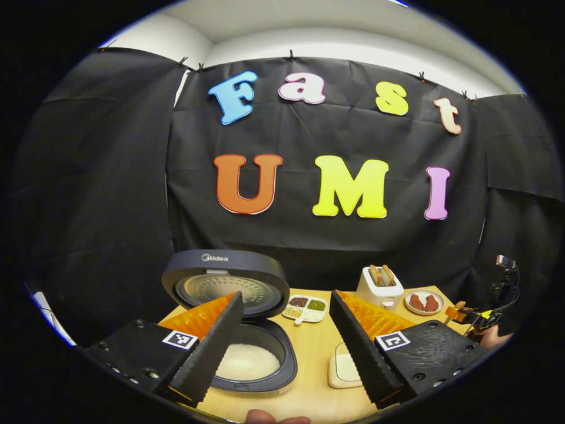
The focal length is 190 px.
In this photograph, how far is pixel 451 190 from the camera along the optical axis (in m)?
0.630

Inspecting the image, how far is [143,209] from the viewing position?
2.258 feet

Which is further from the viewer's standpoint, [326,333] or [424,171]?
[424,171]

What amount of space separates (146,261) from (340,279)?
3.090ft

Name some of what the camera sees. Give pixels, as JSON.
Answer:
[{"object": "cream rice container", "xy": [343, 371]}, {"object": "rice cooker", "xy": [258, 368]}]

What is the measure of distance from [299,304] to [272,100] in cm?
103.7

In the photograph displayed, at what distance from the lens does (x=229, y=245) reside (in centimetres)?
85.8

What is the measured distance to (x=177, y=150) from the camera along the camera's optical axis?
2.623ft

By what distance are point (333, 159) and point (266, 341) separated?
80.1 centimetres

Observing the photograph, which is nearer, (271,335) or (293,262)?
(271,335)

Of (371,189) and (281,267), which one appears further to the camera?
(371,189)

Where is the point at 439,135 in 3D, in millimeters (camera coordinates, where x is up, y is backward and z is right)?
(428, -590, 744)

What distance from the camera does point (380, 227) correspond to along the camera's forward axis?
2.540 feet

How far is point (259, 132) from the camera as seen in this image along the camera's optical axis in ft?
2.664

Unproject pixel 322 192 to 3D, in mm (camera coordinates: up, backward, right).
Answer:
(97, -815, 178)

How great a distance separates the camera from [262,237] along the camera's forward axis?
0.851 meters

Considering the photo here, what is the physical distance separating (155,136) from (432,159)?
132.5 cm

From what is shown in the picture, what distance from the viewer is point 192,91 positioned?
0.761 m
